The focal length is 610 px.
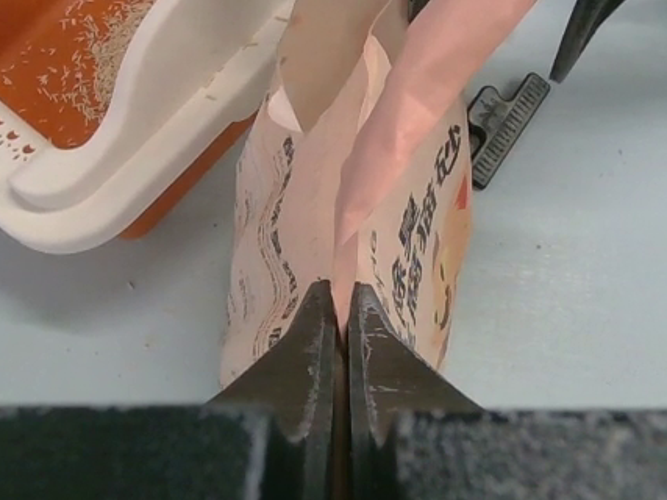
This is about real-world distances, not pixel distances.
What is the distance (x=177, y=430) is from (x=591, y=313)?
41.7 centimetres

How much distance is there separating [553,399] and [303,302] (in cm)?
31.8

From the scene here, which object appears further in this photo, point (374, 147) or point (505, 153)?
point (505, 153)

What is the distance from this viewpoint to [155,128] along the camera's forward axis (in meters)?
0.354

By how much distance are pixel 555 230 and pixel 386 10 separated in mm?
268

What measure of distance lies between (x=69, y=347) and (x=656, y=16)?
0.514m

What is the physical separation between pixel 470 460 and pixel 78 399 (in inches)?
17.56

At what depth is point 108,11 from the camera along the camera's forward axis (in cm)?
51.5

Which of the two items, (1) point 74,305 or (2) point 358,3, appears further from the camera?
(1) point 74,305

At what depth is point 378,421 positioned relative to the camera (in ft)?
0.243

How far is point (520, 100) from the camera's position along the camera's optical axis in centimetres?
44.7

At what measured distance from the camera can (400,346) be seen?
105 millimetres

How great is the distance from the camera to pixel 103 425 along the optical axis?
0.035m

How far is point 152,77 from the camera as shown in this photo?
331mm

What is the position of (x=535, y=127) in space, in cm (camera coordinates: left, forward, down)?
(-15.2, 45.1, -9.2)

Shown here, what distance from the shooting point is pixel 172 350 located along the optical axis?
43.2 centimetres

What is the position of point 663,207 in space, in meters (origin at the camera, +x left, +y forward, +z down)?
(-0.234, 0.424, -0.030)

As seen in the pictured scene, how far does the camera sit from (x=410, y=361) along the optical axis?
0.098 meters

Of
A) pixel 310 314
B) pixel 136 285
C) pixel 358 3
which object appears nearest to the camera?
pixel 310 314

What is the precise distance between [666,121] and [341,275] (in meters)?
0.412

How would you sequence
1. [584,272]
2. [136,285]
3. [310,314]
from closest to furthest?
[310,314] < [584,272] < [136,285]

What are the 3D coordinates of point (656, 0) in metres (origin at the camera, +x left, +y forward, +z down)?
(-0.261, 0.471, -0.201)

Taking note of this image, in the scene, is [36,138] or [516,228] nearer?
[36,138]
